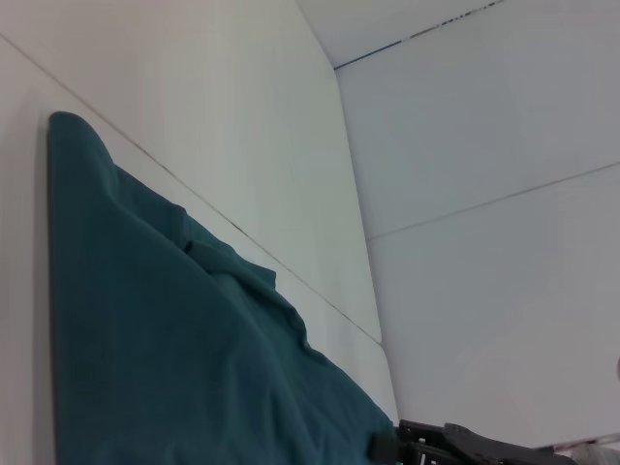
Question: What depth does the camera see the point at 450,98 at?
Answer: 103.1 centimetres

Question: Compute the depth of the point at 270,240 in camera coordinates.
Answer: 61.3 centimetres

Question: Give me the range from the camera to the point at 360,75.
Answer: 114.1 centimetres

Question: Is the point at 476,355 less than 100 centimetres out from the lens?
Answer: yes

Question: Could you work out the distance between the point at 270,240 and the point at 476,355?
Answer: 42.0 centimetres

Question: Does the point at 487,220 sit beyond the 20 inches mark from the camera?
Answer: yes

